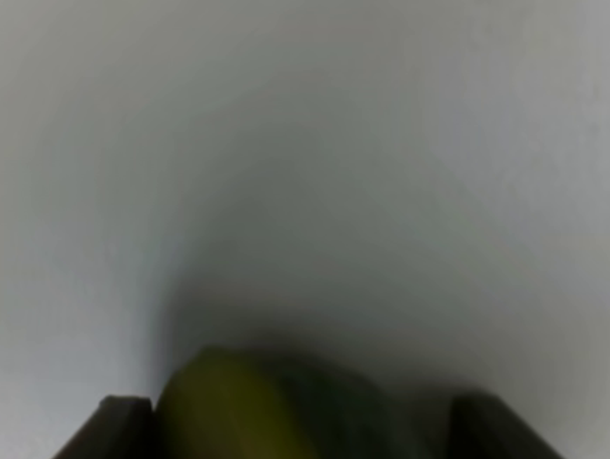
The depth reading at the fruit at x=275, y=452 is 9 centimeters.
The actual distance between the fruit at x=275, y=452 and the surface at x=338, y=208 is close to 4 centimeters.
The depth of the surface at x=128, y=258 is 12 centimeters.
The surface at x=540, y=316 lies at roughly 12 centimeters from the camera.
